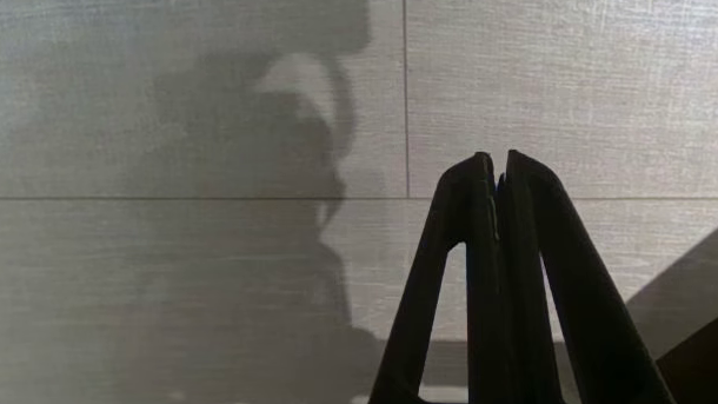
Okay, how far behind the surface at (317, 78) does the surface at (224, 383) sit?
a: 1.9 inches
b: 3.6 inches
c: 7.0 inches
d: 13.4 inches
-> b
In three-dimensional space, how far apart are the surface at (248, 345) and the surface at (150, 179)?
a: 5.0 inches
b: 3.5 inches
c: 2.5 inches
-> a
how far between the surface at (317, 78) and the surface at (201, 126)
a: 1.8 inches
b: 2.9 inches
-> b
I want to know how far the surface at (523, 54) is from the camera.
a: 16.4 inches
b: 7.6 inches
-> a
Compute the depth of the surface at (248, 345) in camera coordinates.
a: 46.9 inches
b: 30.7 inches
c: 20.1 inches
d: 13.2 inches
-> c
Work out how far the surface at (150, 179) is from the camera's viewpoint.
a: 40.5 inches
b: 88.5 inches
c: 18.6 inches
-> c
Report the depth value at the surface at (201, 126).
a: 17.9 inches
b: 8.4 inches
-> a
